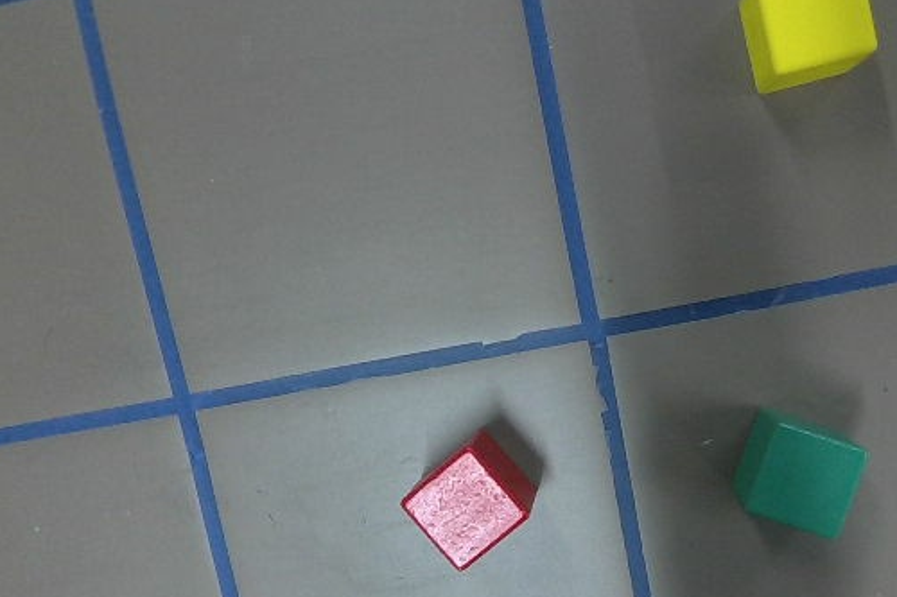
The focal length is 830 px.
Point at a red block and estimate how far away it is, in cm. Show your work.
Location: (476, 497)
Endpoints: (429, 537), (516, 464)
Apparent size = √((516 - 429)² + (537 - 464)²) = 114 px
Physical size ≈ 6.3 cm
Distance from the camera = focal length · physical size / apparent size = 830 · 6.3 / 114 = 45.9 cm
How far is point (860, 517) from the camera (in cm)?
46.7
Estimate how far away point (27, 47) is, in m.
0.446
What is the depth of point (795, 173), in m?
0.442
